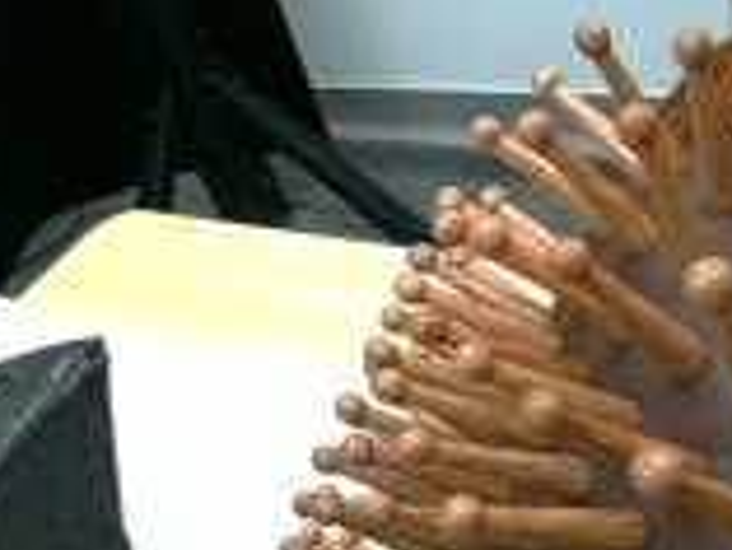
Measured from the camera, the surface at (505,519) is 80 mm away.
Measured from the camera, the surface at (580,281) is 80 mm away.
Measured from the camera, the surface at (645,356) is 78 mm away.
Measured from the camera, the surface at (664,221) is 78 mm away.
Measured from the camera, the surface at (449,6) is 1546 mm away.
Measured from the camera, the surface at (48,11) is 1483 mm away.
